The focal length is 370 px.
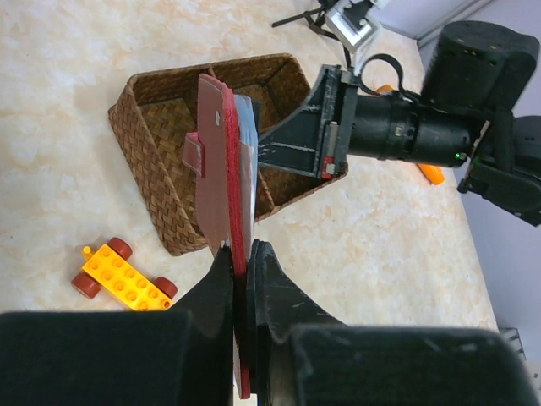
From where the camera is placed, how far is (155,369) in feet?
0.11

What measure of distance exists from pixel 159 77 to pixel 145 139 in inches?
3.04

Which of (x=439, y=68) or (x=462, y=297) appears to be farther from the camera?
(x=462, y=297)

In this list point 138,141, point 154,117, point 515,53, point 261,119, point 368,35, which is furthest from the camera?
point 261,119

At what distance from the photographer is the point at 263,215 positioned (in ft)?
1.37

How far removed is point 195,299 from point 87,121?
0.38 meters

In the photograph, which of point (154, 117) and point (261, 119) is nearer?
point (154, 117)

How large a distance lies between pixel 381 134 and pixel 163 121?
10.58 inches

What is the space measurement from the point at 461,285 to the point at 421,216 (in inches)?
6.49

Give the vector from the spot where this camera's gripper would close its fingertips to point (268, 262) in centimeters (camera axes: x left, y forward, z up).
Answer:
(-0.8, -2.3, -0.1)

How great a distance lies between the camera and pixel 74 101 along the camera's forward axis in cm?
39.8

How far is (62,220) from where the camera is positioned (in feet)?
1.18

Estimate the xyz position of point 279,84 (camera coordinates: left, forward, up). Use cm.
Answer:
(-1.2, 55.2, 17.9)

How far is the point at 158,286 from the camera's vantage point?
37.9 centimetres

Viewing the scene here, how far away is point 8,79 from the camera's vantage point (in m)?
0.36

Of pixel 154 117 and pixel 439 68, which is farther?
pixel 154 117

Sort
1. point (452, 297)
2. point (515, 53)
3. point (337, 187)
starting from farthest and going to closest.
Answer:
point (452, 297) > point (337, 187) > point (515, 53)

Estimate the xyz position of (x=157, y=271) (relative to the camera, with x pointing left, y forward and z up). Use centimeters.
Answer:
(12.7, 40.4, -7.8)

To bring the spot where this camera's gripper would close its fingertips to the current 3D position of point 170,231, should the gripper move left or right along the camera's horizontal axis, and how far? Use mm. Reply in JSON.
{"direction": "left", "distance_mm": 99}

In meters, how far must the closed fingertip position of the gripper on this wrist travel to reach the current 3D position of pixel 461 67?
0.23

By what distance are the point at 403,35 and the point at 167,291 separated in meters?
0.87

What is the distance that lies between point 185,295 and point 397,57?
2.946 feet

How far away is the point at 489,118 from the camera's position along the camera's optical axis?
30.0cm

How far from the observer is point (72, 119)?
0.39 meters

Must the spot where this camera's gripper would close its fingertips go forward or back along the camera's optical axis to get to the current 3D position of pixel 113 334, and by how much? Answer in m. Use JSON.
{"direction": "back", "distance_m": 0.116}

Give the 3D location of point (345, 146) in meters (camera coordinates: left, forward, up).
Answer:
(-0.065, 0.328, 0.050)

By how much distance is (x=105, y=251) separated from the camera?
350 millimetres
